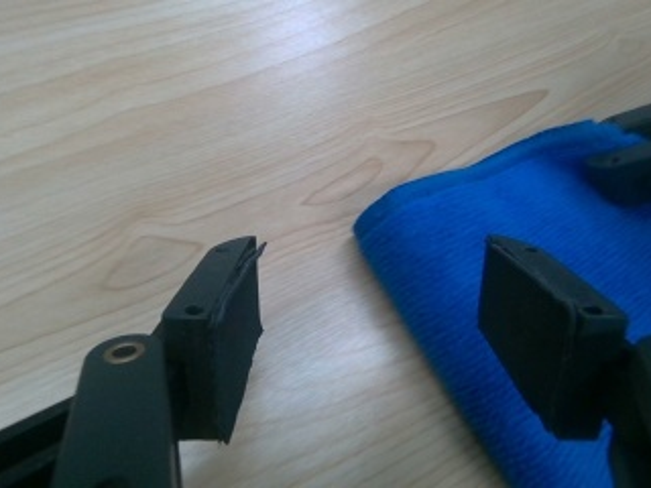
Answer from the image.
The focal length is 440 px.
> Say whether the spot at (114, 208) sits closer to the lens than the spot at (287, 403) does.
No
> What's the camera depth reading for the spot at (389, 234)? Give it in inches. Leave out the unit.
5.3
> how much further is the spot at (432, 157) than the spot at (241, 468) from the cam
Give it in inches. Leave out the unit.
2.4
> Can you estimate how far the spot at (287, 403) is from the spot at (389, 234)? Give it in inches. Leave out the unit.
2.2
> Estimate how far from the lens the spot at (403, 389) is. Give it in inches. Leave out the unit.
5.1
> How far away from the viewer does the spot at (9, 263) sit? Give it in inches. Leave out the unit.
5.1
